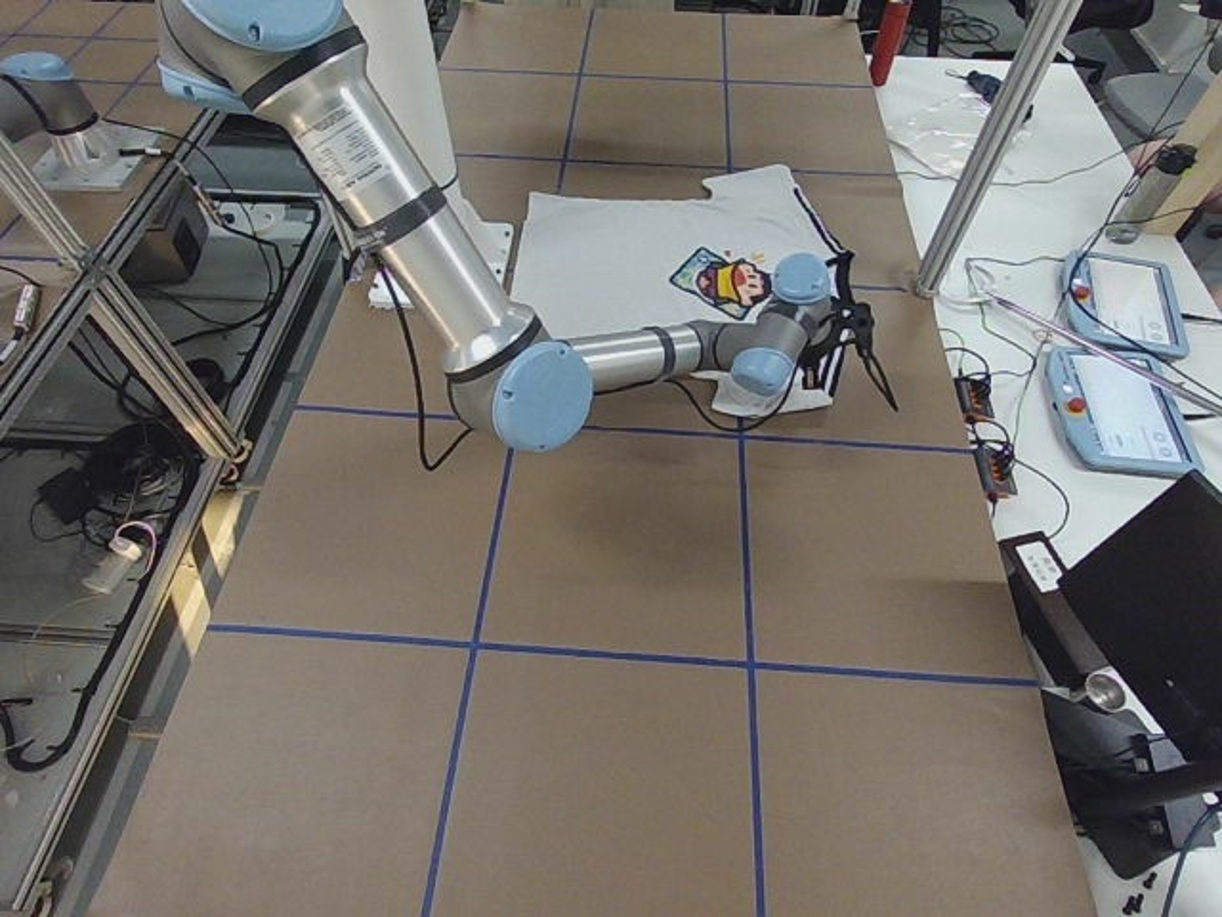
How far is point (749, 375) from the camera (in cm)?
94.7
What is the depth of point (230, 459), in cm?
213.1
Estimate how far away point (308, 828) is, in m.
0.889
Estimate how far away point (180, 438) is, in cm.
201.8
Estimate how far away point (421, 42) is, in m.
1.087
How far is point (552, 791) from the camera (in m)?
0.913
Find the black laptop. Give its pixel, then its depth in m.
(1125, 640), 0.927 m
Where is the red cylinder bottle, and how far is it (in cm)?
(892, 31), 199.7 cm
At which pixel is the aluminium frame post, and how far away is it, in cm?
(995, 142), 115.4 cm
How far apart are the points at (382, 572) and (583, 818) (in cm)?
46.5
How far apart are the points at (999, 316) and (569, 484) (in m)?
1.066
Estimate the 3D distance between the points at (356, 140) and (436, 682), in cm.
71.5
